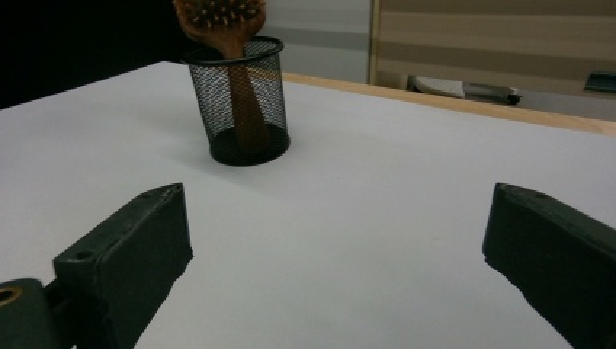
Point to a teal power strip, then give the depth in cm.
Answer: not in view
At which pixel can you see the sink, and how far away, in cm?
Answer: not visible
Give a pixel on the cup, and its distance along the optical axis in cm.
Answer: (243, 102), 27.1cm
Give me the range from the camera to the brush. Use cm. Just the number.
Answer: 27.9
